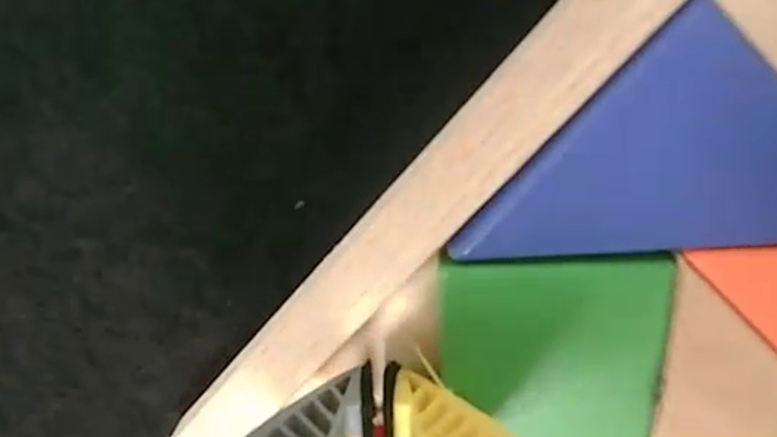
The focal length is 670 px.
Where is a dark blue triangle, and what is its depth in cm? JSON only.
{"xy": [686, 147], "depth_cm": 10.6}
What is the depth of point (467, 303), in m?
0.12
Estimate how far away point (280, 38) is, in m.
0.11
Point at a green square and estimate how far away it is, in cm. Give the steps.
Position in the image: (554, 346)
Opposite edges: (440, 351), (664, 351)
Size in the image = 664 - 440 = 224 px
Actual size ≈ 4.1 cm
Distance from the camera = focal length * actual size / size in the image = 670 * 4.1 / 224 = 12.3 cm
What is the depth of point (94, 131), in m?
0.12
